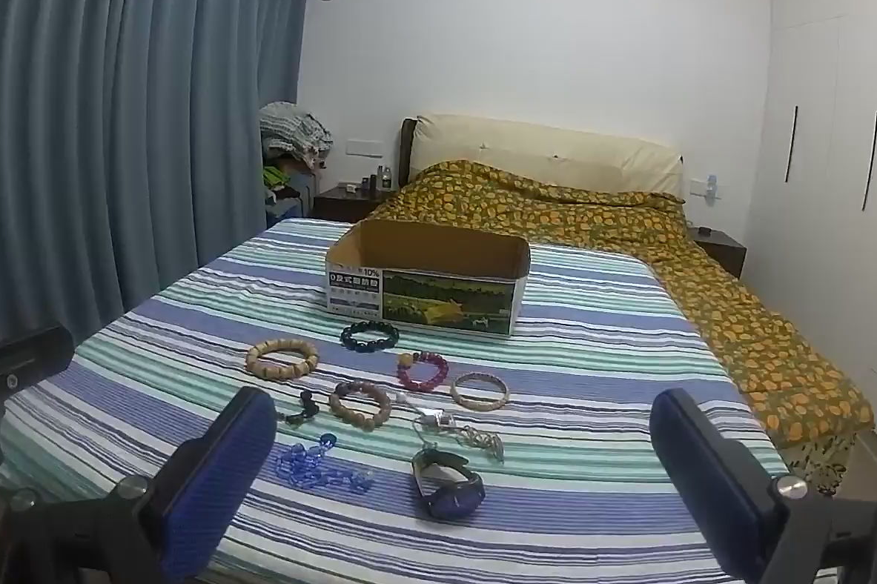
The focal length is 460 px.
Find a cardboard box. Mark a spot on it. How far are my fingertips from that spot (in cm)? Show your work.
Where the fingertips would meet: at (464, 379), depth ≈ 12.9 cm
Cardboard box: at (401, 272), depth ≈ 61.8 cm
Ahead = object depth − fingertip depth = 61.8 − 12.9 = 48.9 cm
Right of the fingertips ≈ -8.1 cm
Down from the fingertips ≈ -1.1 cm
Straight-line distance = √(ahead² + right² + down²) = √(48.9² + (-8.1)² + (-1.1)²) = 49.6 cm
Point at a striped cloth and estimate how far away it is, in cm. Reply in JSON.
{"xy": [582, 556], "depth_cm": 28.6}
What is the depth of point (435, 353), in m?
0.571
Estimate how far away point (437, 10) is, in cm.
254.7
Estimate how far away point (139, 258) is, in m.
1.462
